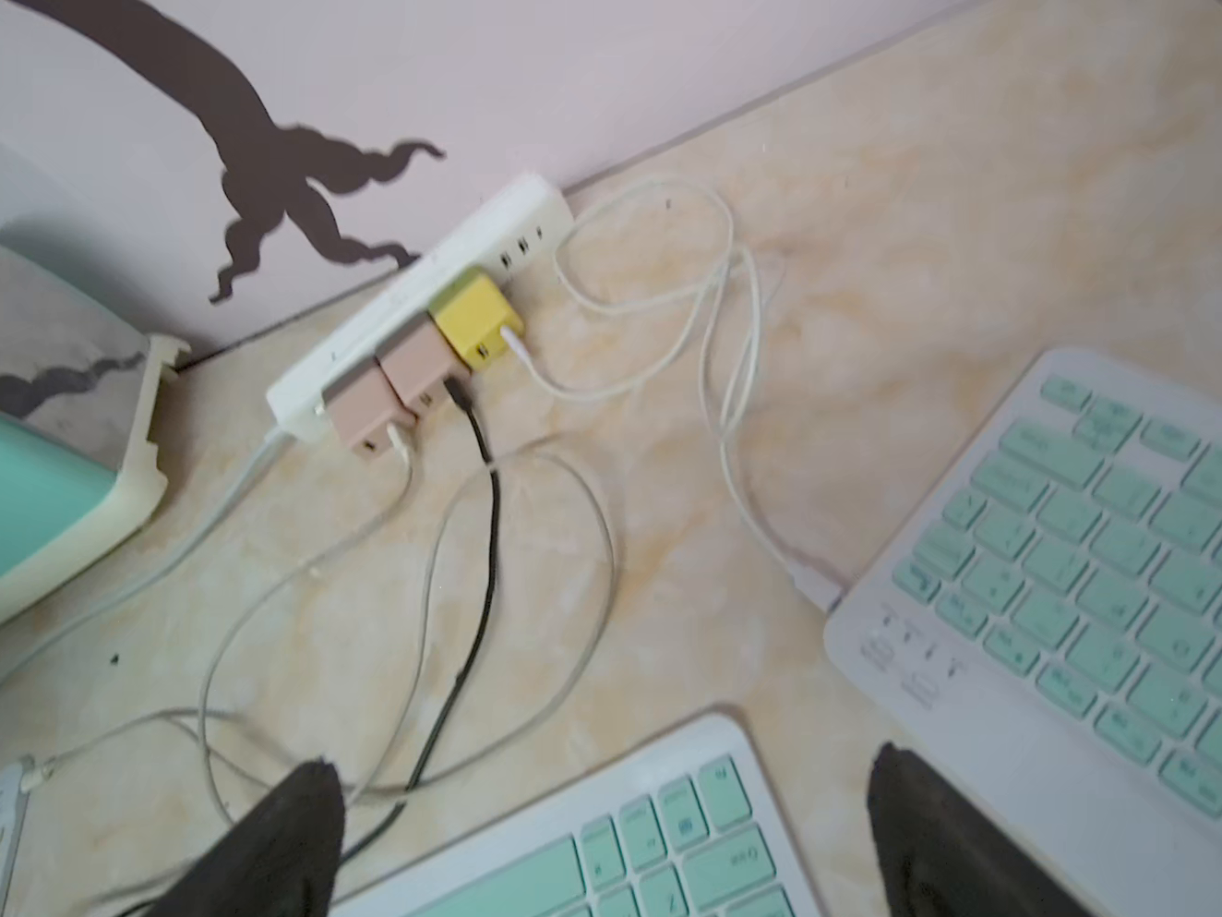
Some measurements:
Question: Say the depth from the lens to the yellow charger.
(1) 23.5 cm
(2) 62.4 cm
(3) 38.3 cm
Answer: (3) 38.3 cm

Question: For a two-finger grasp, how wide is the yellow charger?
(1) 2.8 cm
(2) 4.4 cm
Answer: (2) 4.4 cm

